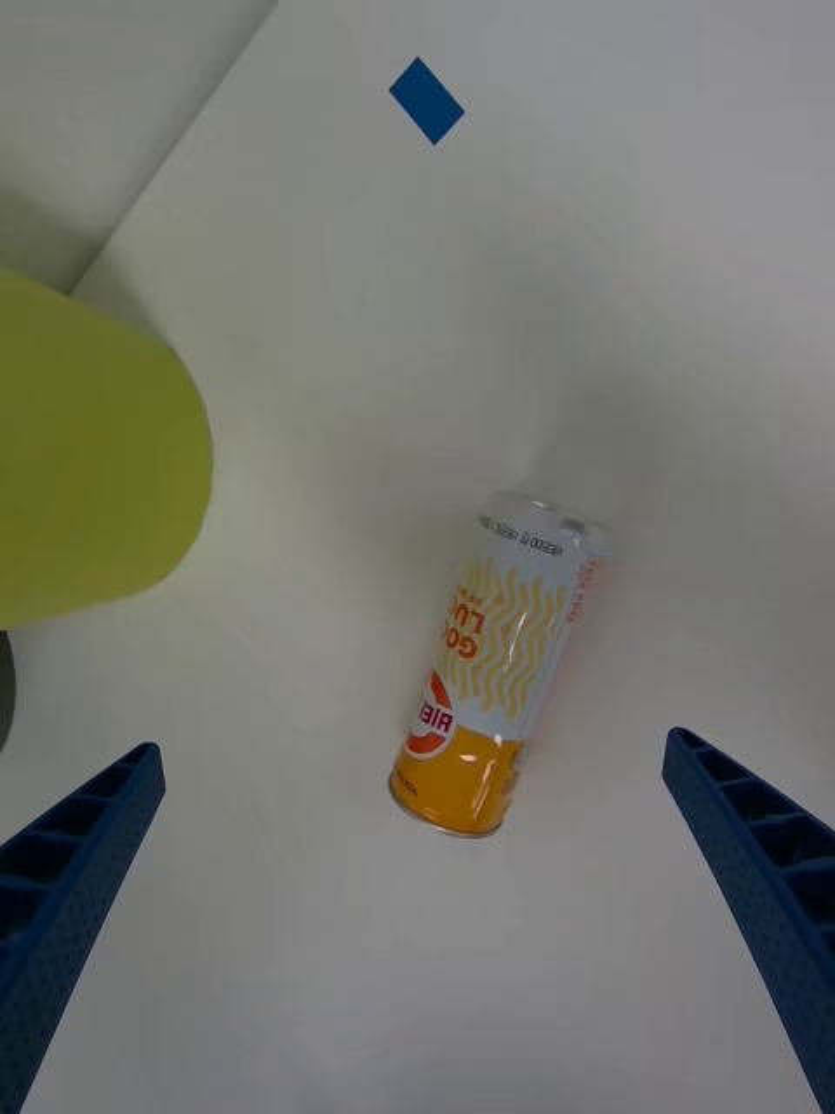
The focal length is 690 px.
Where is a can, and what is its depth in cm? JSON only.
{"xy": [498, 688], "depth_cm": 25.7}
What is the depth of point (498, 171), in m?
0.298
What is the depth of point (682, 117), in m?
0.267
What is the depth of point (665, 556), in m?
0.278
